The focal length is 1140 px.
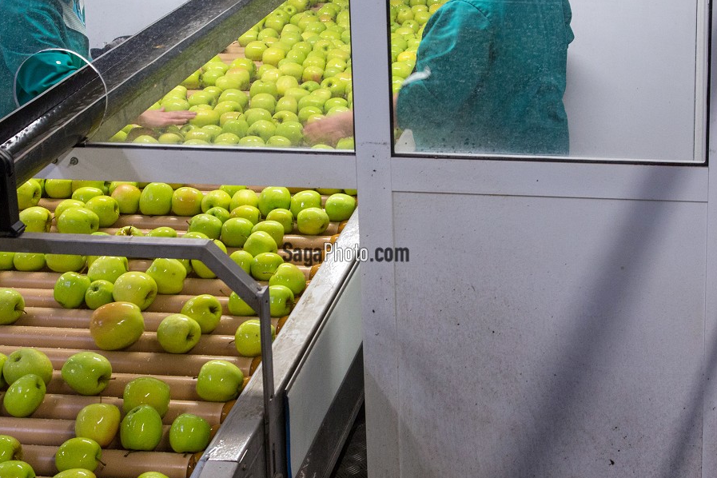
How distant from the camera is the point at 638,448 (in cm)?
267

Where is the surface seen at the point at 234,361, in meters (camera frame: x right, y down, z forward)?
(-0.26, 0.26, 2.38)

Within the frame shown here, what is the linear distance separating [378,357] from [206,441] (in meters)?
0.68

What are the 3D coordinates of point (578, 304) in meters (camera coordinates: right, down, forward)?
(0.50, 0.15, 2.58)

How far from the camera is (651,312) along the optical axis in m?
2.55

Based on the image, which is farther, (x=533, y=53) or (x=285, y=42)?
(x=285, y=42)

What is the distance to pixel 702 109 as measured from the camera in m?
2.38

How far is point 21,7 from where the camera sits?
2.70 m

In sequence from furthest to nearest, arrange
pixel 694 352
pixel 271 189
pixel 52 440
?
1. pixel 271 189
2. pixel 694 352
3. pixel 52 440

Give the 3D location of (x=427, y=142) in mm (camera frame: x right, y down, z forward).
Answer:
(154, -215, 2548)

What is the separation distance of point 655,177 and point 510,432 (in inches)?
28.1

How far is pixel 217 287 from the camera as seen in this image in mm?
2698

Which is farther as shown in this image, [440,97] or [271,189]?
[271,189]

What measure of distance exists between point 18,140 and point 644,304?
1393 mm

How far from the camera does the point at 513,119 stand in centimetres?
249

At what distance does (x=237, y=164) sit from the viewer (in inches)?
107

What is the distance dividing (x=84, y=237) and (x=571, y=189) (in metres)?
1.07

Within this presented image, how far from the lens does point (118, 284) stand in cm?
257

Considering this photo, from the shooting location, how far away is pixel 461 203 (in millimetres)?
2565

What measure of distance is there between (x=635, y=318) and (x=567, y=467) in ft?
1.38

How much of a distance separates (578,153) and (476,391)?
63cm

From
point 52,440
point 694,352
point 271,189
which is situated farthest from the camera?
point 271,189
